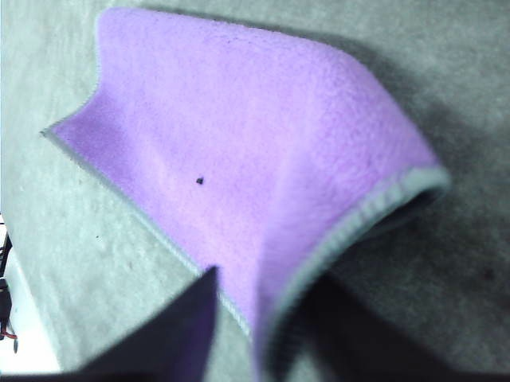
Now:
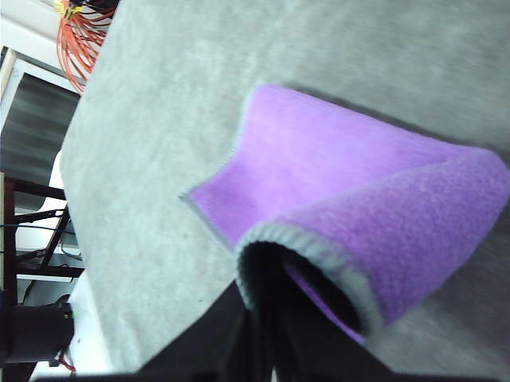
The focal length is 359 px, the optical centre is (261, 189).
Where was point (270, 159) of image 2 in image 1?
[126, 82]
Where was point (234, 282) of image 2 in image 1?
on the gripper
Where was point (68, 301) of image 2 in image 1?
[3, 277]
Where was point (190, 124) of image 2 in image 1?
[72, 73]
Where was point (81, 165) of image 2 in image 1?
out of view
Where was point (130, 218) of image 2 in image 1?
[38, 181]
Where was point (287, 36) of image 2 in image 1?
out of view
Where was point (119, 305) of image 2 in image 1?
[40, 265]
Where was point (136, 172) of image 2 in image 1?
[37, 135]
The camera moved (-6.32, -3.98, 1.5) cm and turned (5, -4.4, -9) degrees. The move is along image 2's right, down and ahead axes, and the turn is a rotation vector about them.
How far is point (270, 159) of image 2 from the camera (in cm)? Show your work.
Match in image 1: (126, 82)
Lens distortion: small
With the camera's turn undone = (126, 82) rotated by (-5, 4.4, 9) degrees = (174, 101)
Shift in x = 174 - 270 = -96 px
Pixels from centre = 174 - 261 = -87 px
Depth = (focal length * move right - pixels from centre * move ahead) / shift = (359 * (-6.32) - (-87) * 1.5) / (-96) = (-2268.88 - (-130.5)) / (-96) = -2138.38 / (-96) = 22.3 cm
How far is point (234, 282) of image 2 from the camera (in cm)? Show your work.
Match in image 1: it moves with the camera, so can't triangulate
Depth by eye: about 10.8 cm
